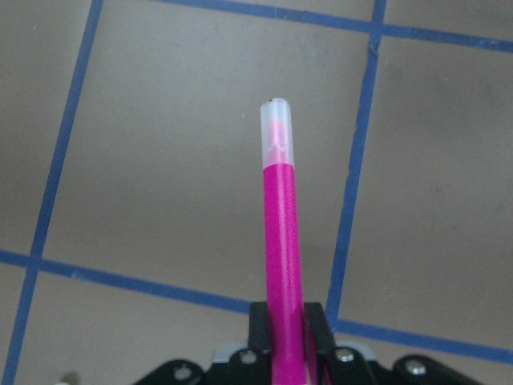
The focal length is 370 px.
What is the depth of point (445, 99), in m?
0.30
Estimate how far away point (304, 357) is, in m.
0.14
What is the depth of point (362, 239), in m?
0.29
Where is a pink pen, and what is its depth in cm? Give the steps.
Pixel: (282, 234)
Opposite edges: (265, 242), (298, 241)
Span in pixels = sqrt((298 - 265)^2 + (242 - 241)^2) = 33 px
Physical span ≈ 1.4 cm
Depth = focal length * physical span / span in pixels = 370 * 1.4 / 33 = 15.7 cm
